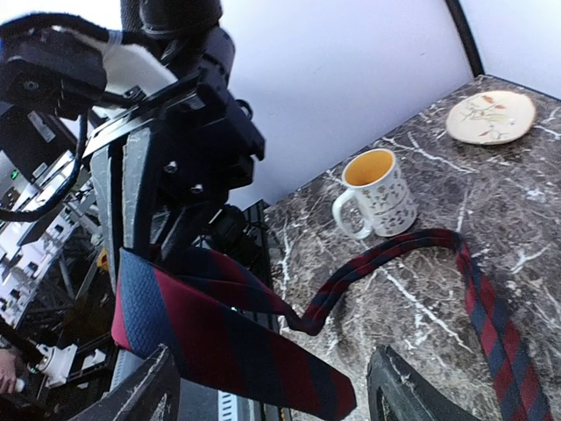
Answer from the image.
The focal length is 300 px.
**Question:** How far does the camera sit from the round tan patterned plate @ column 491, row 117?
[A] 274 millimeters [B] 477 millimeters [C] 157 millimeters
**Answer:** [B] 477 millimeters

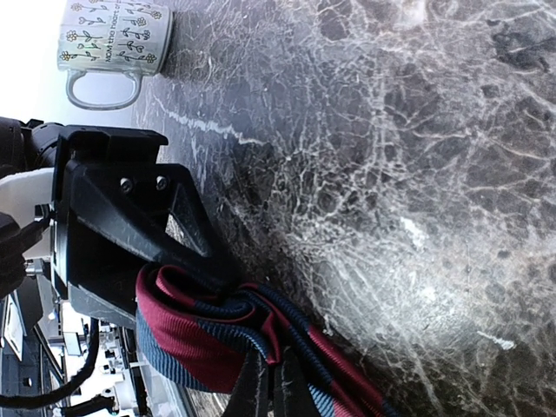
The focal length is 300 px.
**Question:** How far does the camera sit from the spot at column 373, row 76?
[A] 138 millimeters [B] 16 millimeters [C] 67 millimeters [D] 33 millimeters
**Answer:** [C] 67 millimeters

